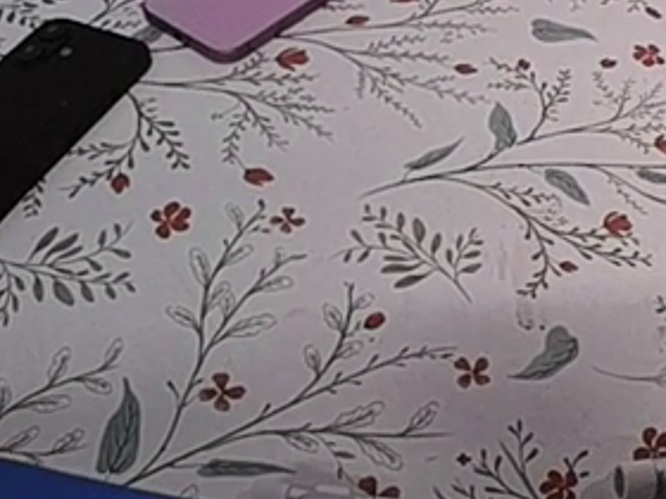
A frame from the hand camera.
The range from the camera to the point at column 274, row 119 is 34.3 cm.
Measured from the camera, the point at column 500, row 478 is 24.4 cm away.
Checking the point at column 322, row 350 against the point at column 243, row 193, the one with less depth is the point at column 322, row 350.
